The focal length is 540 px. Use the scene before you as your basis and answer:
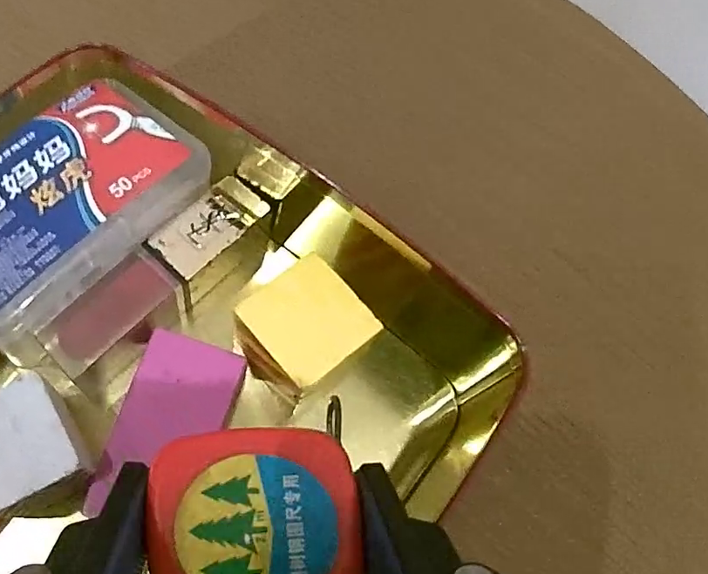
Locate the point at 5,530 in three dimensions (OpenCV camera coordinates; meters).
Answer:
(-0.112, 0.080, 0.136)

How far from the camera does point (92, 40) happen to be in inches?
9.52

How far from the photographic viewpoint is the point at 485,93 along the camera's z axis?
27.6 centimetres

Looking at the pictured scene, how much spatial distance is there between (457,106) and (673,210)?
146 mm

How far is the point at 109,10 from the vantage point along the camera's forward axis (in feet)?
0.838

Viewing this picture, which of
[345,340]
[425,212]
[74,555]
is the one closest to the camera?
[74,555]

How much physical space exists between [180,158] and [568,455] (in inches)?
7.25

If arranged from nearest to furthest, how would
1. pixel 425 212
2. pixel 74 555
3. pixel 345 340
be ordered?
1. pixel 74 555
2. pixel 345 340
3. pixel 425 212

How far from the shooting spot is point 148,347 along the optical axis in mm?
153

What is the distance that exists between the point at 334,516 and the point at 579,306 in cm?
17.2

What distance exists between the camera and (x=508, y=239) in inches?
9.25

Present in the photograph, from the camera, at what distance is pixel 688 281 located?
0.847ft

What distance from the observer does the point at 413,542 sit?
85mm

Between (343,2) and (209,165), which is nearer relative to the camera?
(209,165)

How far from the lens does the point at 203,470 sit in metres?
0.097

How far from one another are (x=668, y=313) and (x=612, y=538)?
0.118m

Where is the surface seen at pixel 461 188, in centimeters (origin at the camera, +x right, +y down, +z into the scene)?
(5.0, -4.5, 24.2)

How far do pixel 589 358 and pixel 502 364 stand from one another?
74 millimetres

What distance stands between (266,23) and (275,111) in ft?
0.241

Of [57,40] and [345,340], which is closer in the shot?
[345,340]

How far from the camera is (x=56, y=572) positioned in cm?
6.5

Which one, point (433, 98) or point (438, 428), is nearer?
point (438, 428)

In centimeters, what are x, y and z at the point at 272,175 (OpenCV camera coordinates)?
(-2.6, -3.7, 17.5)
